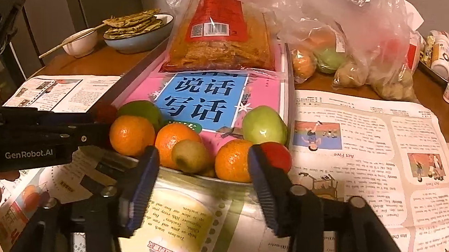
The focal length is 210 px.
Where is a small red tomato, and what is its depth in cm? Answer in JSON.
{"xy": [277, 153], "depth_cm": 12.8}
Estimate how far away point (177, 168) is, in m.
0.166
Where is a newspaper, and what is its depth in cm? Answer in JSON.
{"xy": [199, 246], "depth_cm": 13.4}
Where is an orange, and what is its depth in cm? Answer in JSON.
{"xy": [131, 133], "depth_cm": 16.5}
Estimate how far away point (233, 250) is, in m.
0.128
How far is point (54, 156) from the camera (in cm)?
10.6
